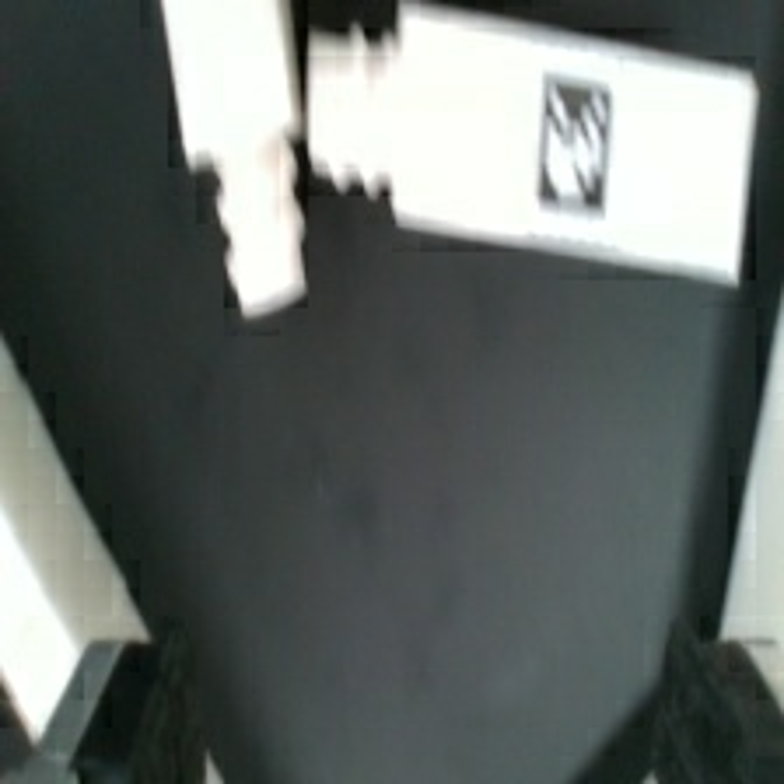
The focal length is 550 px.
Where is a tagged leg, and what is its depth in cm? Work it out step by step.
Pixel: (554, 148)
Endpoints: (309, 98), (748, 173)
Apparent size = sqrt((748 - 309)**2 + (173 - 98)**2) = 445 px
True size ~ 13.6 cm
Depth = focal length * true size / apparent size = 550 * 13.6 / 445 = 16.8 cm
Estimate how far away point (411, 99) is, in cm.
16.8
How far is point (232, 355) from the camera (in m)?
0.191
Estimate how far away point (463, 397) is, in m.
0.197
